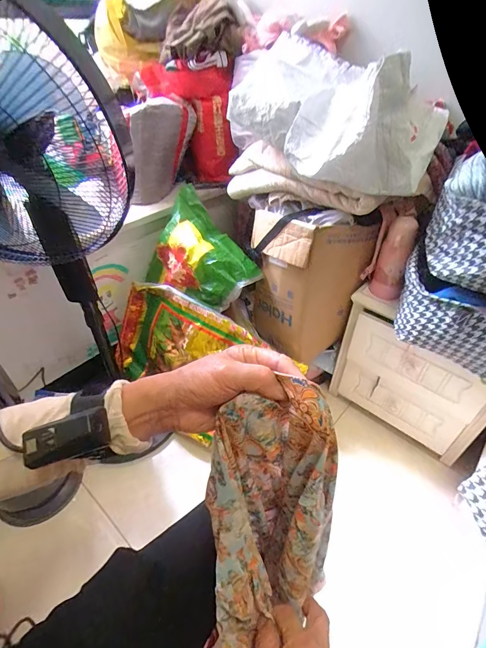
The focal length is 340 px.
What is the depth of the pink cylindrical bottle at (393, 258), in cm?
92.9
